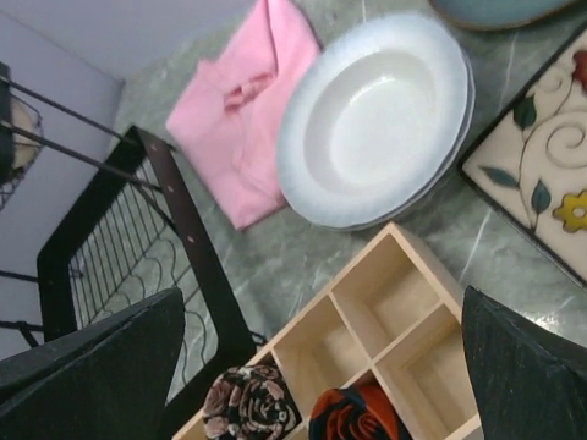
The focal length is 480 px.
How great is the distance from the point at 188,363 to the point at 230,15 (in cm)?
52.4

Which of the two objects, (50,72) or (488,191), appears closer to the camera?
(488,191)

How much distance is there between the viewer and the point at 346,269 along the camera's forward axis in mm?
394

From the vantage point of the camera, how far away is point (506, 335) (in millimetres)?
101

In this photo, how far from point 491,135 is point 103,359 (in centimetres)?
36.3

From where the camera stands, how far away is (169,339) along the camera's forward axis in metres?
0.137

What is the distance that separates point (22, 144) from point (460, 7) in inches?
17.39

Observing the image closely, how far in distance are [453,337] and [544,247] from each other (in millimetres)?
99

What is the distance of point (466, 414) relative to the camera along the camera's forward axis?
0.342 m

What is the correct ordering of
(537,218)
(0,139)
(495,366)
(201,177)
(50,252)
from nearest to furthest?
(495,366)
(537,218)
(0,139)
(201,177)
(50,252)

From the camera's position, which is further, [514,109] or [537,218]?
[514,109]

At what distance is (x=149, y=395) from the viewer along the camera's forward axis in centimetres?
12.4

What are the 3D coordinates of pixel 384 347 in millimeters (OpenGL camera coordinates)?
(75, -105, -387)

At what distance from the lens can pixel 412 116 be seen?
436 mm

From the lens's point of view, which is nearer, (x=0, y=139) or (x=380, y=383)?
(x=380, y=383)

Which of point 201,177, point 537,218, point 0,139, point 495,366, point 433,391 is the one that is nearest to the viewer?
point 495,366

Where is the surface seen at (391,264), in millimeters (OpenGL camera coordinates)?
(85, -39, -408)

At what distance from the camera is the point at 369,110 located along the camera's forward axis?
1.563 feet

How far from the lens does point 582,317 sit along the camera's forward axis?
12.28 inches

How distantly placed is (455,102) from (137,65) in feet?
2.368

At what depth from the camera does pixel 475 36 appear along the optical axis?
44.6 cm

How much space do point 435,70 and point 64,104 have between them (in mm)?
742

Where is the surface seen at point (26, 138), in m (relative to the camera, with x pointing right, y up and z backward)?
(-0.266, 0.081, -0.507)
